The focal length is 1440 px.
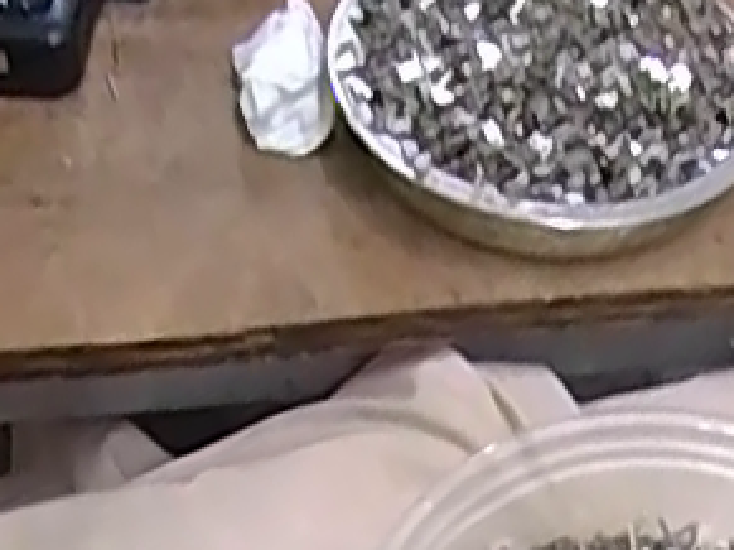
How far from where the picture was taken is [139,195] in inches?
15.55

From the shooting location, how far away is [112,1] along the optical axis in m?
0.428

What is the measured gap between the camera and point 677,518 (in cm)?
34.5

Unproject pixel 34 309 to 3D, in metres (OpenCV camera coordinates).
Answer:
(-0.086, 0.009, 0.369)

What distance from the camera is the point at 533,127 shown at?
384 millimetres

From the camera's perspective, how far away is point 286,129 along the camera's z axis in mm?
404

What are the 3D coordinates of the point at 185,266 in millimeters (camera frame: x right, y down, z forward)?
(-48, -2, 381)

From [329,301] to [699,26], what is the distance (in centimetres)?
13.6

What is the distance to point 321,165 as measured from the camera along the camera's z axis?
0.404m

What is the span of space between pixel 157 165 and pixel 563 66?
0.115 m

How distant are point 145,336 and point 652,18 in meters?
0.168

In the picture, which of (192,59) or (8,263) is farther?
(192,59)

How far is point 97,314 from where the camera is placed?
0.371 metres

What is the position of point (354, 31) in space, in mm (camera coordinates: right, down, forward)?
(-4, -68, 403)

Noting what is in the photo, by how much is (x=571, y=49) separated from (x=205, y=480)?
0.504 feet

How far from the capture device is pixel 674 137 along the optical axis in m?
0.396

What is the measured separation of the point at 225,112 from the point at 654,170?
0.398 ft

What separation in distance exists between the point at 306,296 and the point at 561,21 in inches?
4.25

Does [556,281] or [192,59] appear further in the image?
[192,59]

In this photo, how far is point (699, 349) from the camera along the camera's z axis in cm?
43.6
